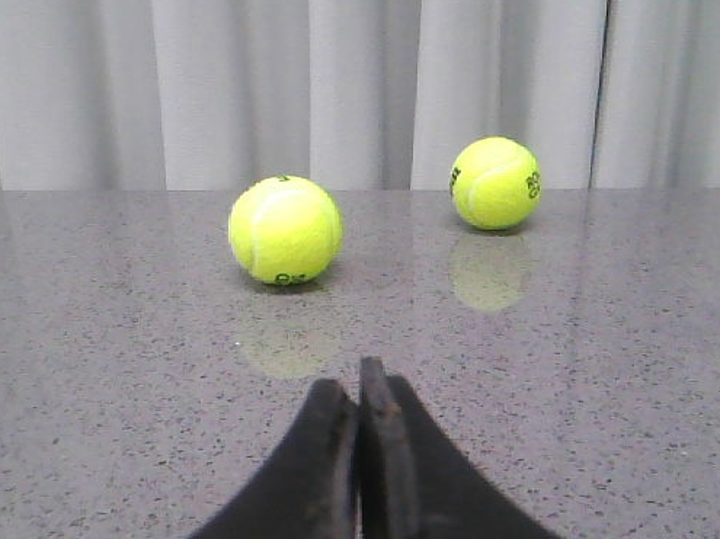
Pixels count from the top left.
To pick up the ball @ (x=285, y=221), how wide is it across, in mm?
about 71 mm
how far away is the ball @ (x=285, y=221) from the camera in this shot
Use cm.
about 42.9 cm
